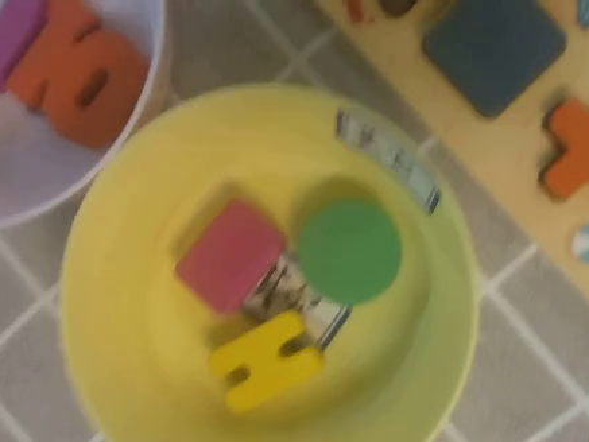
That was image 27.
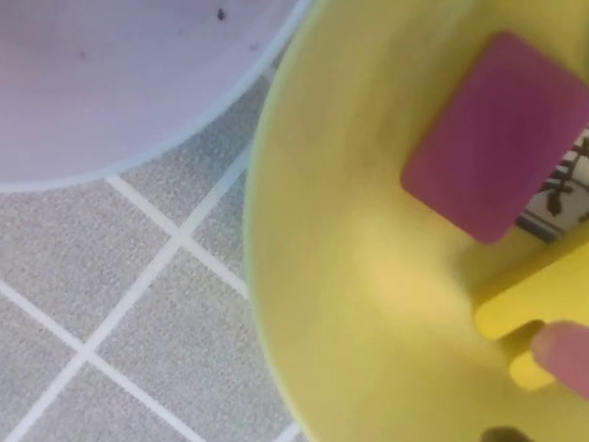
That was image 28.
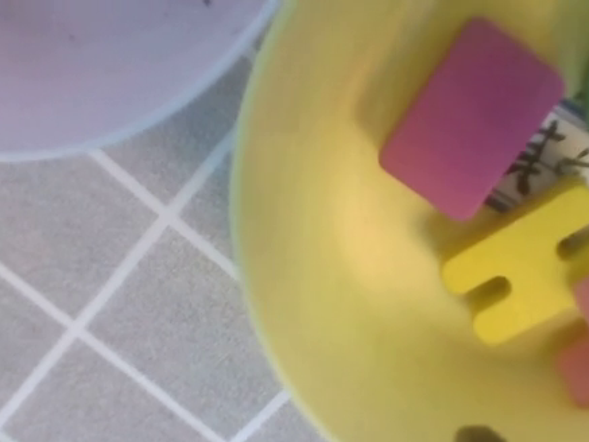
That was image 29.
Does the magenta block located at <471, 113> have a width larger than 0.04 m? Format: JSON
{"value": false}
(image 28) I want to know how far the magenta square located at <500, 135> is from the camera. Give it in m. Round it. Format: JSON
{"value_m": 0.15}
